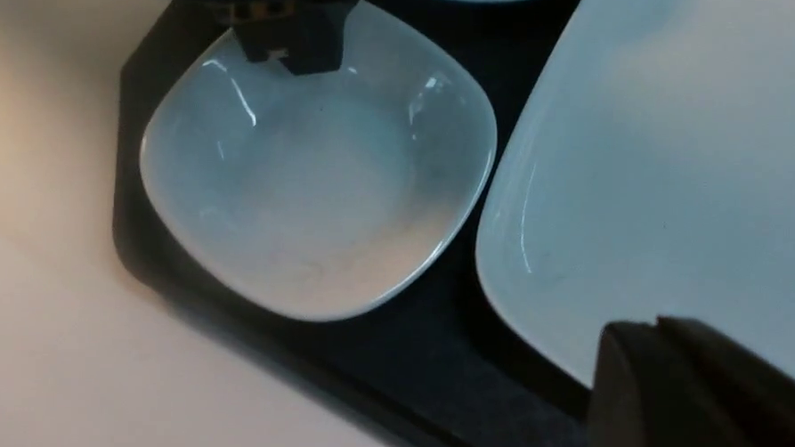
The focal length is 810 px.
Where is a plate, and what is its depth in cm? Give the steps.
Location: (316, 172)
Edges: (214, 277), (421, 35)
Size in the image = sqrt((421 - 214)^2 + (277 - 35)^2) = 318 px
Physical size: about 12.7 cm
Distance from the camera = focal length * physical size / size in the image = 810 * 12.7 / 318 = 32.3 cm
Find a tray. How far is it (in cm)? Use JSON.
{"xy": [418, 365], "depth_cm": 30.6}
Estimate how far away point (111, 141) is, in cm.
35.2
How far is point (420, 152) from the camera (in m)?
0.334
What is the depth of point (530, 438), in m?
0.295
